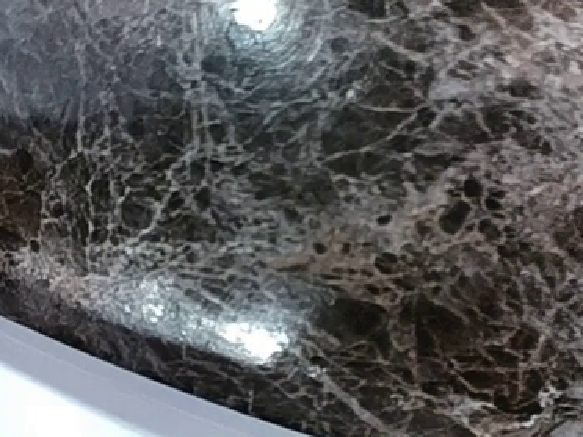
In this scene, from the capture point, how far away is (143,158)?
105 mm

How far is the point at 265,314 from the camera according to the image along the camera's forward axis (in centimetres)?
10.0

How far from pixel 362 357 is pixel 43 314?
0.080m

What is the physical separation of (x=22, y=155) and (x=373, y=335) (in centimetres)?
9.0

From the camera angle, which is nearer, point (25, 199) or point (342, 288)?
point (342, 288)

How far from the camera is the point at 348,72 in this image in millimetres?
88

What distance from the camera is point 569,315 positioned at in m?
0.080

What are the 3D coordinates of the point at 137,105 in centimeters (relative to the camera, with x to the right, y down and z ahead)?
(-3.1, -2.3, 10.3)

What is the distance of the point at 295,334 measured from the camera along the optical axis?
0.322 feet

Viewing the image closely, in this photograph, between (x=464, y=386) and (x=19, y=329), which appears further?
(x=19, y=329)

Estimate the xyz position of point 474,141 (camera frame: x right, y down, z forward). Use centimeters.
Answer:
(2.9, -1.3, 8.2)

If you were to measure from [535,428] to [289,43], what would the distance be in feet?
0.266

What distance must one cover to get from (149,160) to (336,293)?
45mm

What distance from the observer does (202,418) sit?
0.096m

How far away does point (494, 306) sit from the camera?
8.5 cm

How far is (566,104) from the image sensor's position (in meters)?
0.076

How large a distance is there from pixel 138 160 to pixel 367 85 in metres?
0.048

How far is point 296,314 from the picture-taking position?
0.319ft

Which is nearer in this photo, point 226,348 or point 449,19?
point 449,19

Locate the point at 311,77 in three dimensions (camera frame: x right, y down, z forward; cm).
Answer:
(0.3, -2.4, 9.0)

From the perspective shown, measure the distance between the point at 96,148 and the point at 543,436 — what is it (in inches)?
4.14
